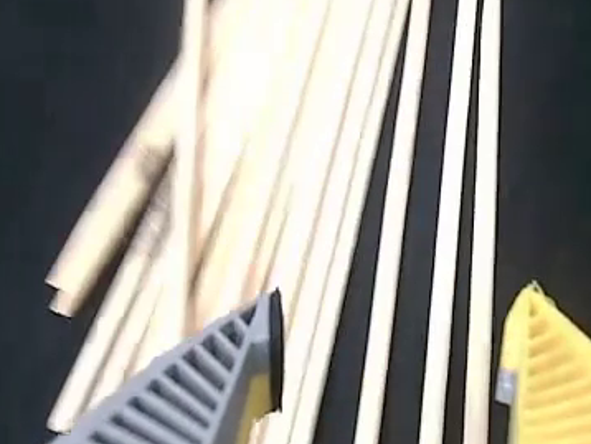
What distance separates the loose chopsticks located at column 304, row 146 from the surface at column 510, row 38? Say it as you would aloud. Seven centimetres.
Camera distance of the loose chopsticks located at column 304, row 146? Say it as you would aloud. Twenty-two centimetres.
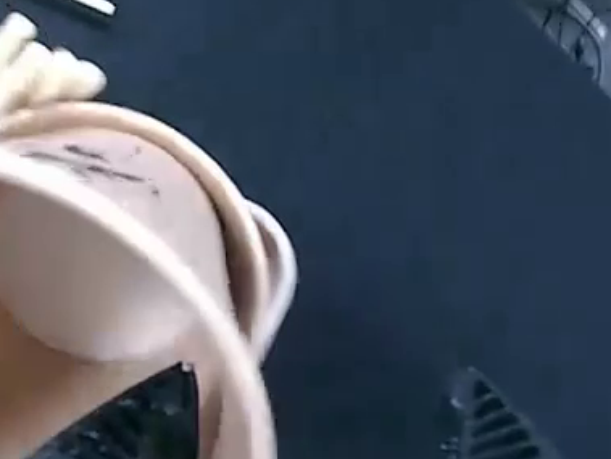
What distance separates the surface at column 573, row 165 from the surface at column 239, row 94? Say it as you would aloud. Nineteen centimetres.
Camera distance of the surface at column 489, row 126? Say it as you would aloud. Forty-one centimetres.
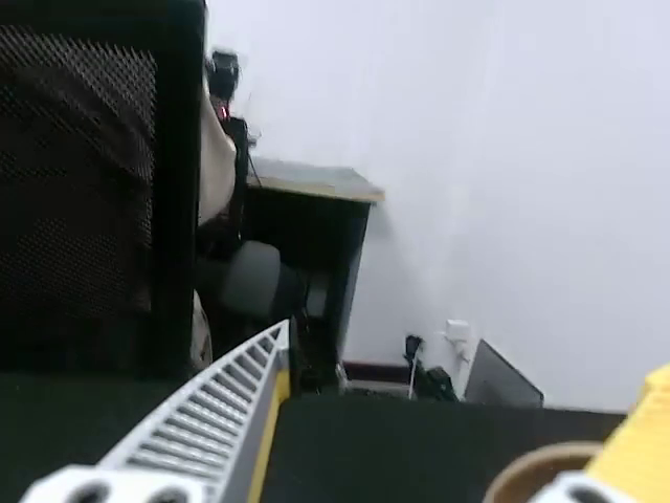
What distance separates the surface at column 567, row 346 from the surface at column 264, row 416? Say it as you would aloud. One hundred one centimetres.
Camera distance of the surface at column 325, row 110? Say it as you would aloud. One hundred fifty-five centimetres.
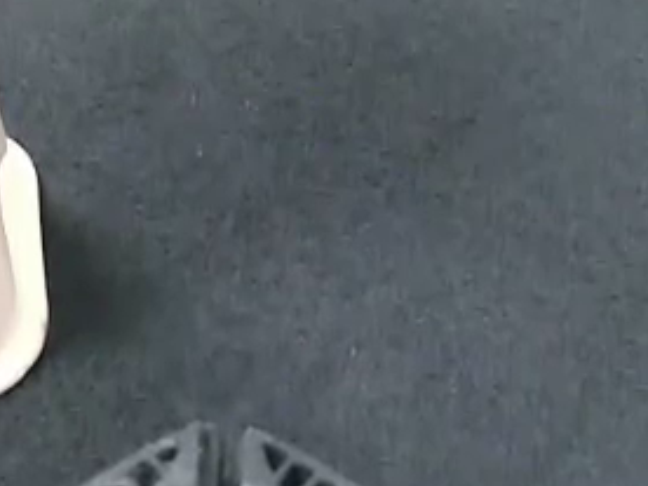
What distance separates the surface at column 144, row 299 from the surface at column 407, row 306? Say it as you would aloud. Five centimetres.
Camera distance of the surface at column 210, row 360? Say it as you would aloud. Twenty-one centimetres.
